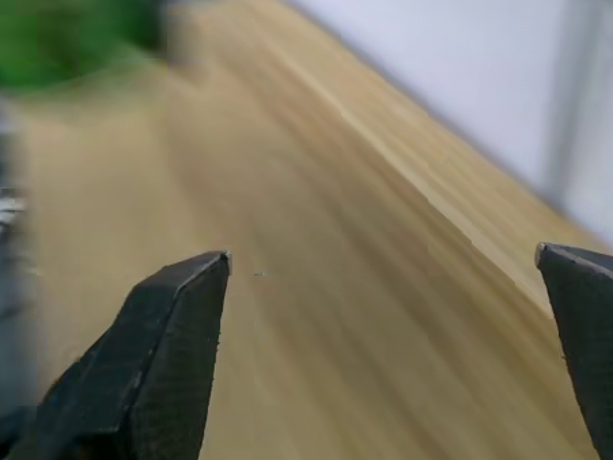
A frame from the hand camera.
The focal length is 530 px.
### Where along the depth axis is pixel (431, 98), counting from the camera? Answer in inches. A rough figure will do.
~18in

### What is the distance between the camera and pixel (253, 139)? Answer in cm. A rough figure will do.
~47cm

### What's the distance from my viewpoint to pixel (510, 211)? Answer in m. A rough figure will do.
~0.35m

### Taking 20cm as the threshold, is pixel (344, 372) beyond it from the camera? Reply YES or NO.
YES

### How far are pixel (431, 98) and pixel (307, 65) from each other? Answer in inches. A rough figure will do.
~6in

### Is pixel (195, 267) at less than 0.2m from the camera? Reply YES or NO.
YES

